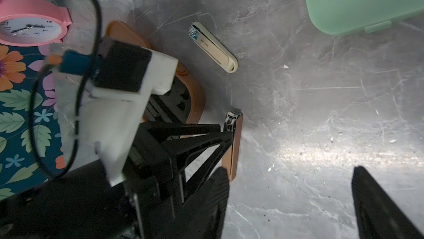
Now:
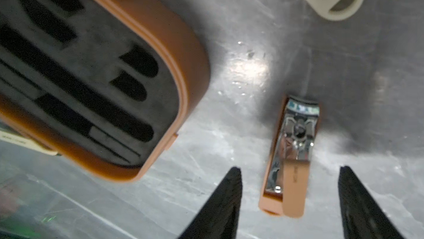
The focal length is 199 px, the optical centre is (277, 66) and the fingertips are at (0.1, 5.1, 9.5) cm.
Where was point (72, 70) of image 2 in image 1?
[167, 104]
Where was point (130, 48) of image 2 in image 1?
[184, 92]
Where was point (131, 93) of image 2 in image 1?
[181, 108]
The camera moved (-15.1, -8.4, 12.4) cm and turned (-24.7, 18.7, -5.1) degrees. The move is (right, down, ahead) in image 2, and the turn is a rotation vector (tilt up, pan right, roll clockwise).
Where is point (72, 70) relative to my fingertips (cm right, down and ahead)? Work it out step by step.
Match in image 1: (167, 104)
Lens distortion: small, but non-square pixels can throw off triangulation
Estimated depth ≈ 9.0 cm
Right of the camera = (x - centre x) * depth / focal length = (72 - 277) * 9.0 / 199 = -9.3 cm
Down from the camera = (y - centre y) * depth / focal length = (70 - 66) * 9.0 / 199 = 0.2 cm
From the fingertips = (right, down, depth) - fingertips = (-9.3, 0.2, 9.0) - (0.1, 5.1, 9.5) = (-9.4, -4.9, -0.5) cm
If I closed now, would that point be between the fingertips? no
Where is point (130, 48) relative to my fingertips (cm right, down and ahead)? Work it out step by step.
Match in image 1: (184, 92)
Lens distortion: small, but non-square pixels can throw off triangulation
Estimated depth ≈ 8.2 cm
Right of the camera = (x - centre x) * depth / focal length = (130 - 277) * 8.2 / 199 = -6.1 cm
Down from the camera = (y - centre y) * depth / focal length = (48 - 66) * 8.2 / 199 = -0.7 cm
From the fingertips = (right, down, depth) - fingertips = (-6.1, -0.7, 8.2) - (0.1, 5.1, 9.5) = (-6.2, -5.8, -1.3) cm
If I closed now, would that point be between the fingertips? no
